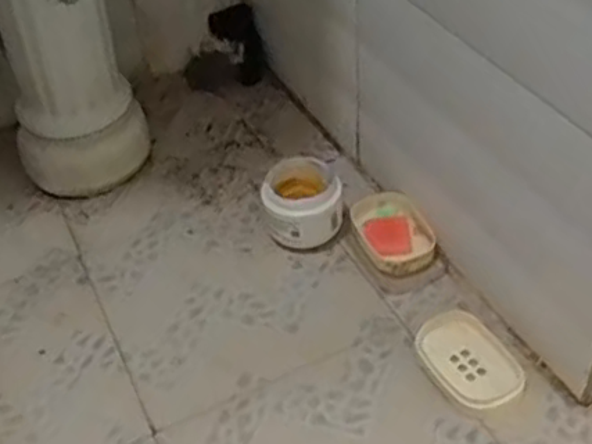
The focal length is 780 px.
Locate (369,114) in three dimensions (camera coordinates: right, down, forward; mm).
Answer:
(99, -145, 1046)

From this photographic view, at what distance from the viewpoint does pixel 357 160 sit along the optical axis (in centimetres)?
113.8

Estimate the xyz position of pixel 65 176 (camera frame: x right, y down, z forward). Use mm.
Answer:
(-336, -66, 1129)

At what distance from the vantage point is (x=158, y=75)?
52.39 inches

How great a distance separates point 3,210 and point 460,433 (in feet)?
2.316

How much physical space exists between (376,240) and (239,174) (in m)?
0.243

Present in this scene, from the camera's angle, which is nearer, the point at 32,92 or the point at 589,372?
the point at 589,372

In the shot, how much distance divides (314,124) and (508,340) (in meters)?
0.499

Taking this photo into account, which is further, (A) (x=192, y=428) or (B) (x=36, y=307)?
(B) (x=36, y=307)

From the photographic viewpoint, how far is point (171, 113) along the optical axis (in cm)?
127.1

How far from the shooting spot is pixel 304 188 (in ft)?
3.294

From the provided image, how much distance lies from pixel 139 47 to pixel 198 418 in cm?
70.0

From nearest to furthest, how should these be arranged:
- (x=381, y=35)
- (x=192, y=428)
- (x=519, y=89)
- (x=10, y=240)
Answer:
1. (x=519, y=89)
2. (x=192, y=428)
3. (x=381, y=35)
4. (x=10, y=240)

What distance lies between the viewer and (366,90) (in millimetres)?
1031

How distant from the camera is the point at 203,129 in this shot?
4.073 feet

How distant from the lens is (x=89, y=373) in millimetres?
883

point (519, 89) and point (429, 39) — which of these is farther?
point (429, 39)

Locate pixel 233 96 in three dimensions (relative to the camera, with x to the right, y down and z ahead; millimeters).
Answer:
(-105, -211, 1306)

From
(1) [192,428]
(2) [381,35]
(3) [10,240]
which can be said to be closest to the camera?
(1) [192,428]

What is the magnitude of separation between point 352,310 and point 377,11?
35.6cm

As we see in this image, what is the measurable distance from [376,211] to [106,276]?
0.364 meters

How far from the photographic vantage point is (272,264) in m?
0.992

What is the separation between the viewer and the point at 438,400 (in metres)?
0.822
